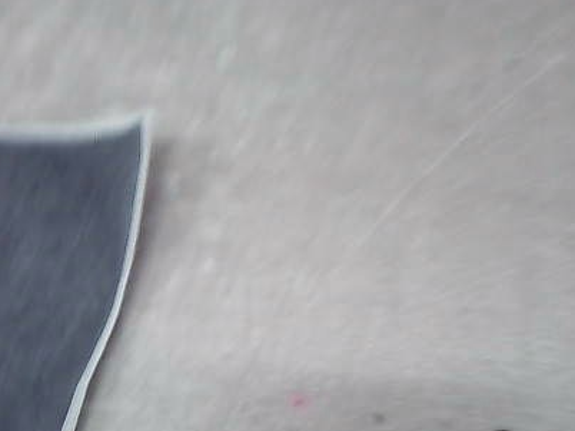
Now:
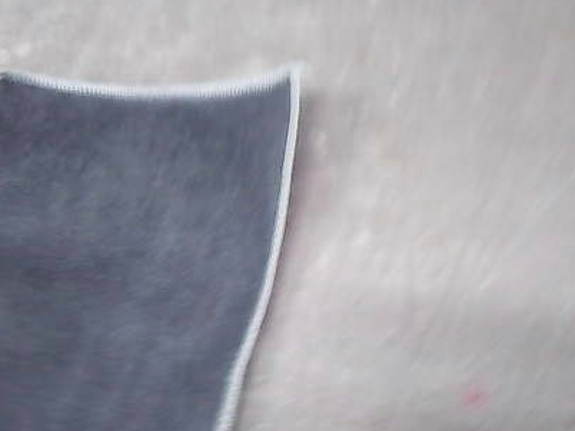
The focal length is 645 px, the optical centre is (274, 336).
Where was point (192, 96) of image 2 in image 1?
[55, 136]
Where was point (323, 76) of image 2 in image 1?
[178, 125]
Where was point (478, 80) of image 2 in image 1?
[310, 136]
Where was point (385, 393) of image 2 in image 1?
[219, 400]
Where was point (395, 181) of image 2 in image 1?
[237, 217]
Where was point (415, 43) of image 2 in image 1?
[259, 102]
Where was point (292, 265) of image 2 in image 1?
[141, 289]
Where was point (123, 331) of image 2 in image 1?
out of view
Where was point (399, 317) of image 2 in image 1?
[235, 334]
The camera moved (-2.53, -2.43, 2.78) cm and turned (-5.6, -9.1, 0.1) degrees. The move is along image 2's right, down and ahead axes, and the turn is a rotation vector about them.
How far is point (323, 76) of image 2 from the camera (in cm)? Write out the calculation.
In image 1: (178, 125)
Lens distortion: small
With the camera's turn undone = (178, 125) rotated by (5.6, 9.1, -0.1) degrees = (279, 55)
Parallax in x = 279 - 323 = -44 px
Pixels from centre = 279 - 274 = 5 px
Depth = (focal length * move right - pixels from centre * move ahead) / parallax = (645 * (-2.53) - 5 * 2.78) / (-44) = (-1631.85 - 13.9) / (-44) = -1645.75 / (-44) = 37.4 cm
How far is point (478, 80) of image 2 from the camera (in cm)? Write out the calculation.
In image 1: (310, 136)
Lens distortion: small
With the camera's turn undone = (310, 136) rotated by (5.6, 9.1, -0.1) degrees = (418, 59)
Parallax in x = 418 - 478 = -60 px
Pixels from centre = 418 - 274 = 144 px
Depth = (focal length * move right - pixels from centre * move ahead) / parallax = (645 * (-2.53) - 144 * 2.78) / (-60) = (-1631.85 - 400.32) / (-60) = -2032.17 / (-60) = 33.9 cm
